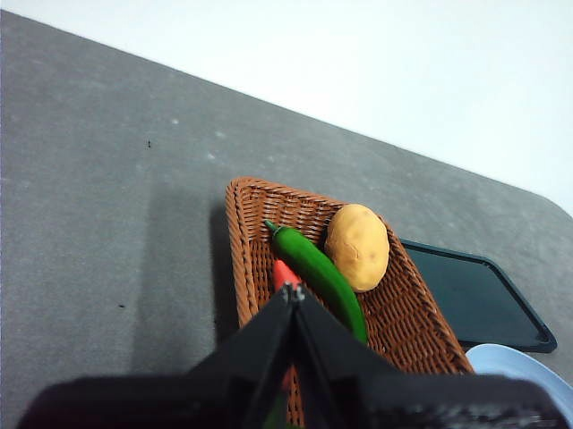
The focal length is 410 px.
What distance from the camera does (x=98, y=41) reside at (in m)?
0.642

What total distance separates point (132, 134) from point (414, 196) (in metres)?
0.463

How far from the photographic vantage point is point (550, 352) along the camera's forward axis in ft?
1.676

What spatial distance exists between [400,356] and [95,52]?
23.30 inches

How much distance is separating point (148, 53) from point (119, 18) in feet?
0.207

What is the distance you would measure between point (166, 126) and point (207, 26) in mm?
227

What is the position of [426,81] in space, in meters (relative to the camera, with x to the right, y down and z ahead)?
(0.258, -0.258, 0.789)

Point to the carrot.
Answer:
(285, 273)

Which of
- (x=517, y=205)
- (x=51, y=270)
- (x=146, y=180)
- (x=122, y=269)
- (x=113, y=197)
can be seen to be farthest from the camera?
(x=517, y=205)

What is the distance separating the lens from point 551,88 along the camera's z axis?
0.842 m

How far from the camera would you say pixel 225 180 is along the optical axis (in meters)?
0.491

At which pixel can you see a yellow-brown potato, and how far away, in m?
[357,246], 0.387 m

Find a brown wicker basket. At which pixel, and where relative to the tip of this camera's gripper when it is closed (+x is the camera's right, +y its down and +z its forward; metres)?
(246, 259), offset (-0.035, 0.007, 0.173)

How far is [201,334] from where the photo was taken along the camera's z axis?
0.315 meters

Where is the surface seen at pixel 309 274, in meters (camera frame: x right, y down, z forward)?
(0.015, 0.057, 0.386)

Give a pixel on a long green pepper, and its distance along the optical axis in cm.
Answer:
[318, 273], 38.1 cm

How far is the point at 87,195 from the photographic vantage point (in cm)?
37.5

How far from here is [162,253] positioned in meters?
0.360

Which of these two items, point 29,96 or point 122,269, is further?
point 29,96

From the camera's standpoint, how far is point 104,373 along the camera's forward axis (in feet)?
0.861

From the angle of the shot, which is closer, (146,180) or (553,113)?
(146,180)
